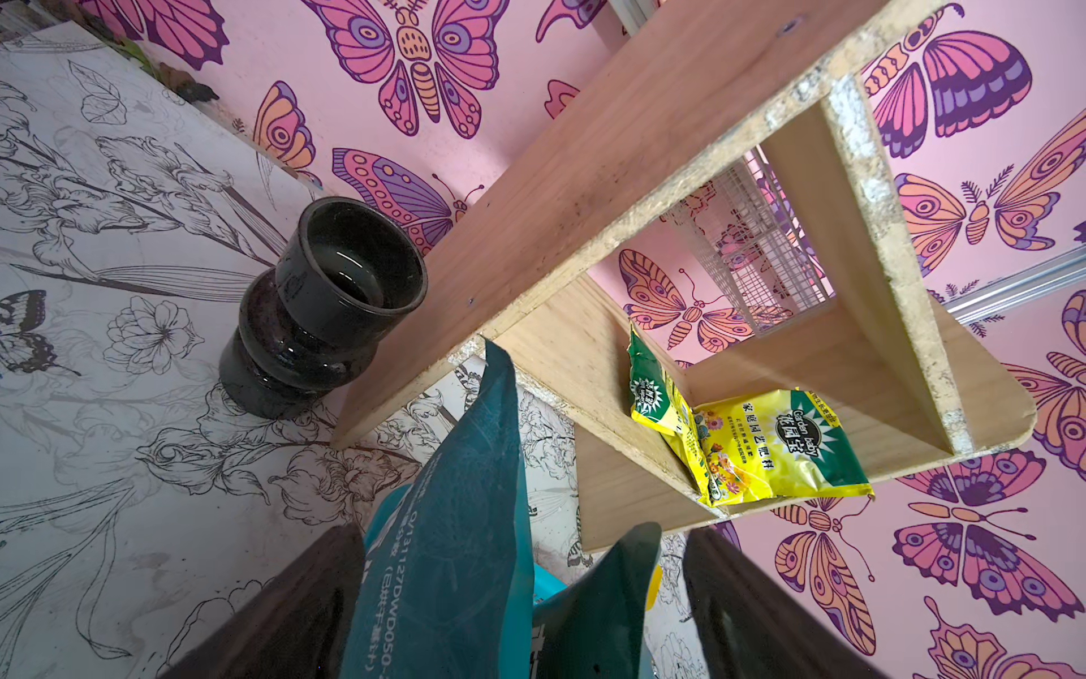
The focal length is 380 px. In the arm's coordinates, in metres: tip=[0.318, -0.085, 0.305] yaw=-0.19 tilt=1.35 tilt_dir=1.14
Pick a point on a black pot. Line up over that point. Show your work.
Black pot: at (318, 288)
Where the gripper would land: (194, 662)
Error right in the picture ~ -0.057 m (measured in the arm's xy plane; from this camera angle, the point appears right of the landing spot)
Error up in the picture ~ 0.149 m
Picture right, in the arm's axes = (cos(yaw), sin(yaw)) = (cos(-0.19), sin(-0.19)) = (0.982, -0.189)
Picture up, in the arm's axes = (-sin(yaw), cos(yaw)) = (0.189, 0.982)
Move = error right * picture right + error up * picture up = -0.057 * (0.982, -0.189) + 0.149 * (0.189, 0.982) = (-0.028, 0.157) m
Goal = tip + move = (0.318, -0.085) + (-0.028, 0.157) = (0.290, 0.072) m
Length of the move = sqrt((-0.028)**2 + 0.157**2) = 0.159 m
Lined up before the move (within 0.02 m)? 0.159 >= 0.02, so no
